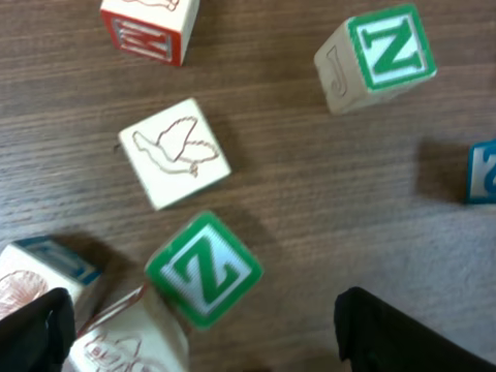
A mislabeled point sits on the red-letter cube located at (149,24) although it was supposed to mark the numeral cube located at (373,60). Is the mistake an offset to the left or right?
left
If the two objects switched spots, which would shift right in the camera's view, the red-letter cube located at (149,24) or the numeral cube located at (373,60)?
the red-letter cube
